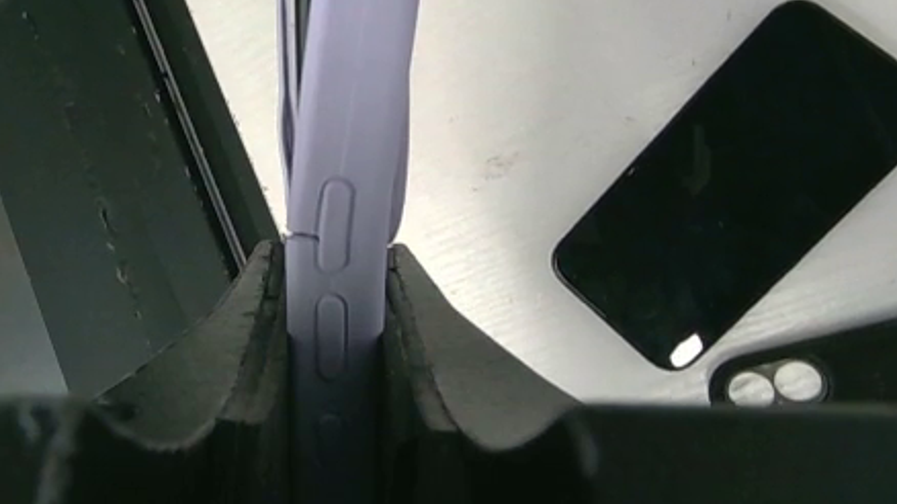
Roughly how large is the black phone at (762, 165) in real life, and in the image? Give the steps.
Actual size: about 14.5 cm
Opposite edges: (613, 325), (875, 46)
Size in pixels = sqrt((875 - 613)^2 + (325 - 46)^2) = 383 px
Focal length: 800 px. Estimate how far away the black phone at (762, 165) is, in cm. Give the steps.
Depth = focal length * actual size / size in pixels = 800 * 14.5 / 383 = 30.3 cm
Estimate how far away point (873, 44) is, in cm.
29.4
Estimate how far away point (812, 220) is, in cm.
30.3
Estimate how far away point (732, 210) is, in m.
0.313
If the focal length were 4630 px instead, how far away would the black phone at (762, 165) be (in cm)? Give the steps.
Depth = focal length * actual size / size in pixels = 4630 * 14.5 / 383 = 175.3 cm
